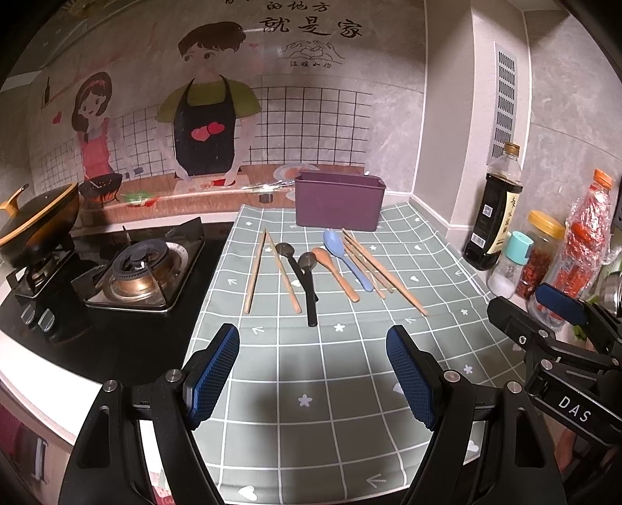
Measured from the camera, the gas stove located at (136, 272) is 30 cm away.
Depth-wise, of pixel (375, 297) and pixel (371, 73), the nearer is pixel (375, 297).
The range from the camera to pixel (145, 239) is 45 cm.
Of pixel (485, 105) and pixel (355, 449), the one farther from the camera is pixel (485, 105).
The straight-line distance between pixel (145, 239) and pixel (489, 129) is 78 cm.
